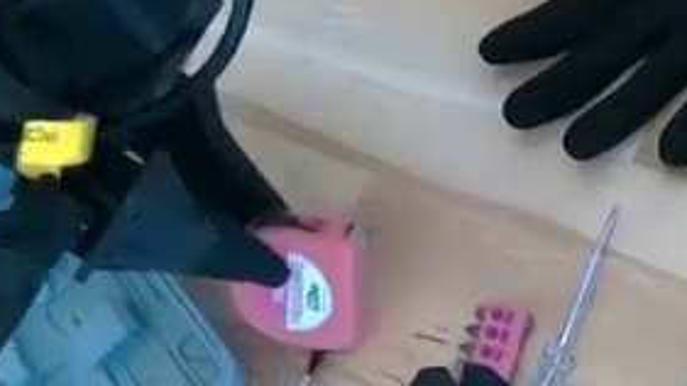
Question: Can you tell how far the loose screwdriver near column 578, row 311 is from the camera?
A: 137 mm B: 313 mm C: 207 mm
Answer: B

Question: Can you tell how far the spot at column 370, row 323 is from the camera?
A: 348 mm B: 125 mm C: 208 mm
Answer: A

Question: Can you tell how far the pink tape measure near column 297, row 296 is from the camera?
A: 326 mm B: 487 mm
Answer: A

Question: Can you tell how far the spot at column 55, row 72 is from the camera?
A: 287 mm B: 1249 mm C: 599 mm
Answer: A

Question: Can you tell how far the spot at column 414, row 125 is from the camera?
A: 378 mm B: 1372 mm C: 720 mm D: 2614 mm
Answer: A

Question: Can you tell how far the spot at column 125, row 167 is from the camera?
A: 153 mm B: 279 mm
Answer: B

Question: Is the distance from the camera to the spot at column 363, row 118 smaller than the distance from the camera to the spot at column 624, row 245?
A: Yes B: No
Answer: B

